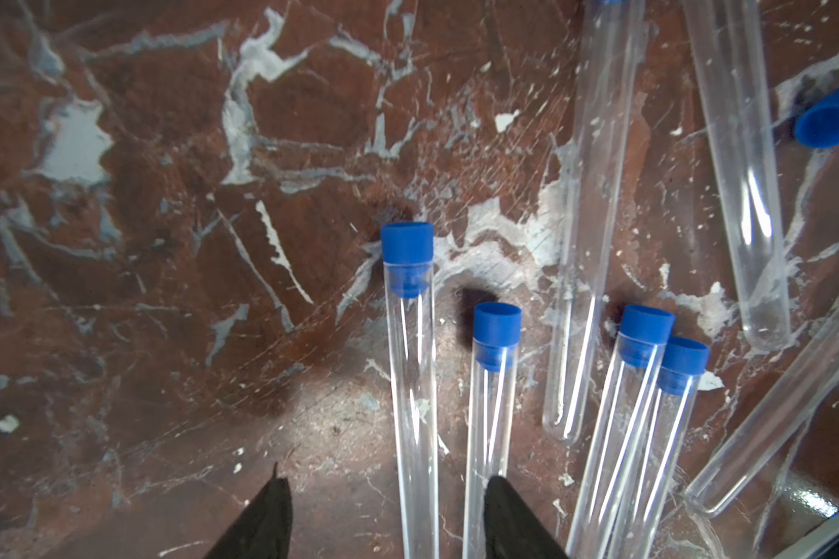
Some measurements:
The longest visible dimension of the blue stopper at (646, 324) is 2.2 cm.
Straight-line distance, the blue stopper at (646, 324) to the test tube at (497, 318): 6.2 cm.
